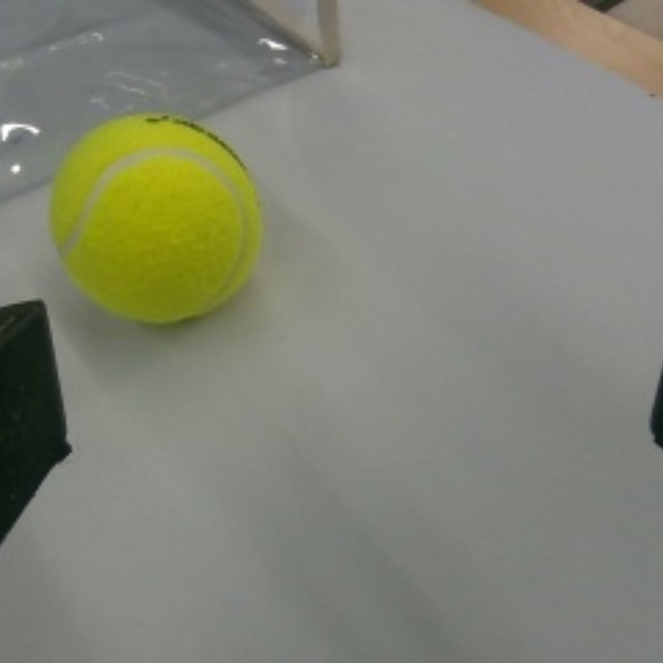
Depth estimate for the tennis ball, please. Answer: About 16.7 cm from the camera.
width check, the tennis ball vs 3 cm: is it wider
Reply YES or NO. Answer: YES
